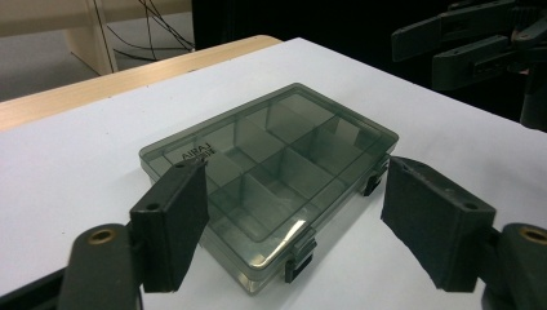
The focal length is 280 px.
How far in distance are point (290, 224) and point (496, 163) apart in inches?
12.06

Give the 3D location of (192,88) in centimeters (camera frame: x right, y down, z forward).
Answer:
(-11.0, -9.1, 38.2)

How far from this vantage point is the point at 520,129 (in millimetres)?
414

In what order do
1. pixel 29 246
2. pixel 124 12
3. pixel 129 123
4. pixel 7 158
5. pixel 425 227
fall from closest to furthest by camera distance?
1. pixel 425 227
2. pixel 29 246
3. pixel 7 158
4. pixel 129 123
5. pixel 124 12

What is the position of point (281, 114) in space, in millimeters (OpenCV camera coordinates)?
(9, -43, 297)

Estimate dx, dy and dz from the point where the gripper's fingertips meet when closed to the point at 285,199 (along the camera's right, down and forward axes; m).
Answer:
(0.001, 0.033, 0.141)

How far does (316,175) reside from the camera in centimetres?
23.2

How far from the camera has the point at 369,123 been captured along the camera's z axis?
29.3 cm

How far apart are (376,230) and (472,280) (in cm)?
18.0

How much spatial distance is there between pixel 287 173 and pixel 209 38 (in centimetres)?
136.8

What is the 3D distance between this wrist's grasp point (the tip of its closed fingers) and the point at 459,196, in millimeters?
57

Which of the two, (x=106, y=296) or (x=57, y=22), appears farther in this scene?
(x=57, y=22)

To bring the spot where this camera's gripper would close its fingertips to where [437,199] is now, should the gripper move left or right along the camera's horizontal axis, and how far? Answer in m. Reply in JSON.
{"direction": "right", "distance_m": 0.034}

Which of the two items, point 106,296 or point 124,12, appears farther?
point 124,12

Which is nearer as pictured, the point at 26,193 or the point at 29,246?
the point at 29,246

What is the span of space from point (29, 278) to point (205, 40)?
144.3cm

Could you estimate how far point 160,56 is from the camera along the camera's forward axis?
6.214 feet

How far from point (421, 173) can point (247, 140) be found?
0.208 m

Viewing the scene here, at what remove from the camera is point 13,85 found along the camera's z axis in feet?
4.865

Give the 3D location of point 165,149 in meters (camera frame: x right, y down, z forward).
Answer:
(-0.087, -0.005, 0.224)

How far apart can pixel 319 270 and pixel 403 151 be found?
7.77 inches

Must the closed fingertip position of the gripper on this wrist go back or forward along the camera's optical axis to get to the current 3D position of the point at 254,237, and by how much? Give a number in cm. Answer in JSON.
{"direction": "forward", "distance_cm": 5.9}

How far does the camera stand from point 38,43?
187.1cm

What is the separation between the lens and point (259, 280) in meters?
0.162

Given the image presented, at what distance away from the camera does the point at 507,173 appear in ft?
1.075

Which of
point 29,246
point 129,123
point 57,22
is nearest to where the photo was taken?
point 29,246

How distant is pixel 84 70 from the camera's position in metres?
1.695
